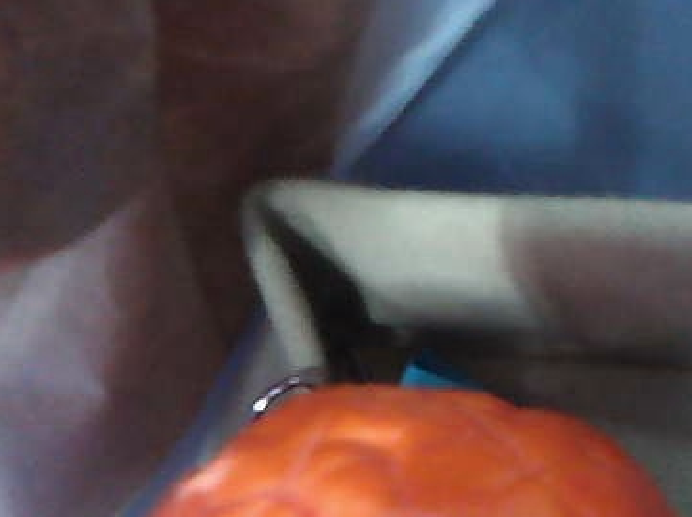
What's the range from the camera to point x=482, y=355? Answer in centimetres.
15.3 centimetres.

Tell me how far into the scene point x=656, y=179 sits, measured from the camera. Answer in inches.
Point x=656, y=179 sits about 5.7 inches away.

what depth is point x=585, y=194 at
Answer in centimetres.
15.0 centimetres, roughly.

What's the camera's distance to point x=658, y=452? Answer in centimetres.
Point x=658, y=452 sits about 13.5 centimetres away.

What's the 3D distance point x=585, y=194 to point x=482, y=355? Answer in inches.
Around 1.3 inches, point to point.

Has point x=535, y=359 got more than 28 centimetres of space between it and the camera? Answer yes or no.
No

